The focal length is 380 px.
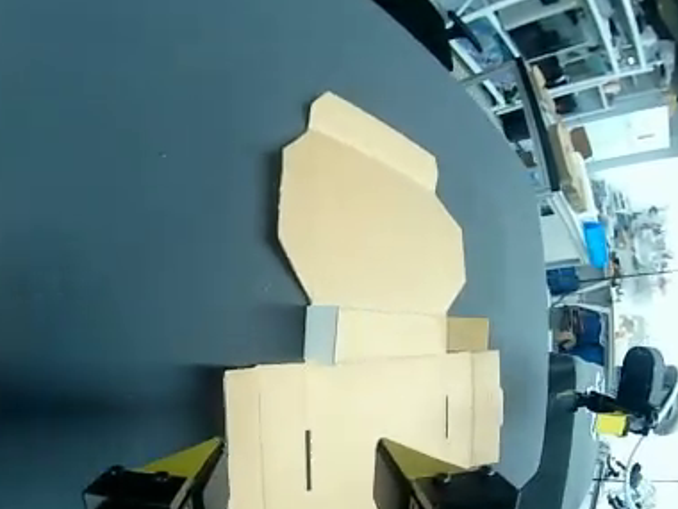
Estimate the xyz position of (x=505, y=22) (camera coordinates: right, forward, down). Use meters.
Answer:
(1.300, 2.285, -1.827)

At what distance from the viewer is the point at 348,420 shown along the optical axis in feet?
0.868

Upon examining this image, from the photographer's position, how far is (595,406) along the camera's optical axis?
0.411 m

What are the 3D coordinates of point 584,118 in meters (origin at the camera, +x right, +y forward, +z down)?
(2.458, 3.015, -1.450)

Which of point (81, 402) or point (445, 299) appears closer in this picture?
point (81, 402)

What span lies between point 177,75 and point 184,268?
133 mm

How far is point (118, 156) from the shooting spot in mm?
180

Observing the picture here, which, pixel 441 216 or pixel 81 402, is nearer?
pixel 81 402

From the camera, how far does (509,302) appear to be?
54.9 centimetres

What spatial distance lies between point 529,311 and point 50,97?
2.372 feet

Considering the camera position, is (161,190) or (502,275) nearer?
(161,190)

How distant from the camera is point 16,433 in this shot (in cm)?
11.2

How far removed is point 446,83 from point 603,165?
168.59 inches

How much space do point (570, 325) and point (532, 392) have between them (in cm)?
350.6

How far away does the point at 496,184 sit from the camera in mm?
604

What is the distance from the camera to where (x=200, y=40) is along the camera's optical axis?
235 millimetres

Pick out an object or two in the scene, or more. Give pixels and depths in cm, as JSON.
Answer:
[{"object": "box", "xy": [368, 229], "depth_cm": 32.1}]

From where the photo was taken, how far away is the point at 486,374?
0.407 metres
